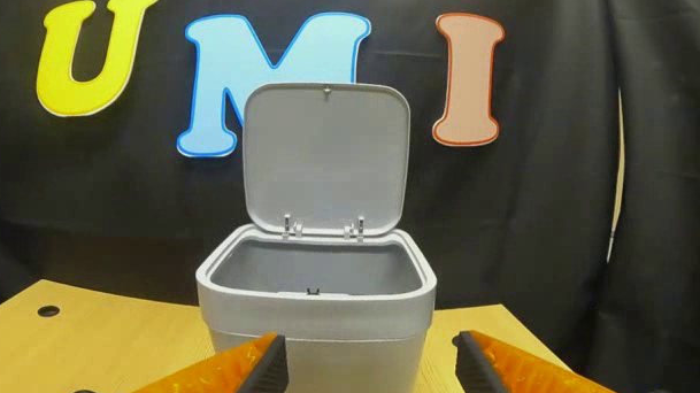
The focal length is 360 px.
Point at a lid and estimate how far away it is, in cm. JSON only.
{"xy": [325, 155], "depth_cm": 40.2}
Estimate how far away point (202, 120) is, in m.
0.580
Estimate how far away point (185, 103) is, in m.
0.576
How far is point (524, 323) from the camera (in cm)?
76.2
